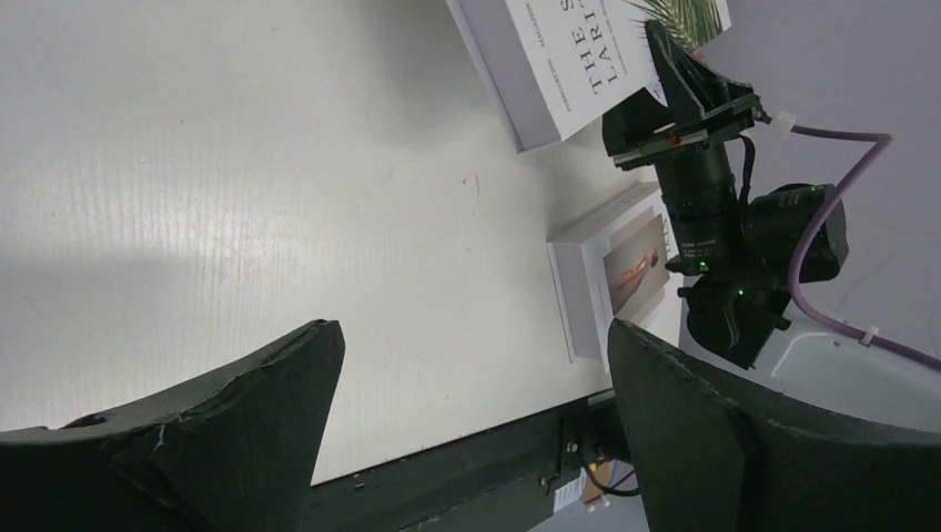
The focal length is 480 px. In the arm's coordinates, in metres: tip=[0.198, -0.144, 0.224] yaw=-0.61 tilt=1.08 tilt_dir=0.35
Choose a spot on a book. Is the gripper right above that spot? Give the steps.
Book: at (559, 52)
Where the gripper would land: (229, 285)
Error right in the image ~ 0.140 m
Error up in the image ~ 0.140 m
Image right, in the arm's axes = (cos(yaw), sin(yaw)) = (cos(-0.61), sin(-0.61)) = (0.820, -0.573)
Image up, in the arm's axes = (-sin(yaw), cos(yaw)) = (0.573, 0.820)
Move = error right * image right + error up * image up = 0.140 * (0.820, -0.573) + 0.140 * (0.573, 0.820) = (0.195, 0.035) m
New position = tip + move = (0.198, -0.144) + (0.195, 0.035) = (0.393, -0.109) m
Distance to move = sqrt(0.195**2 + 0.035**2) = 0.198 m
Lined up (within 0.02 m)? 0.198 >= 0.02, so no
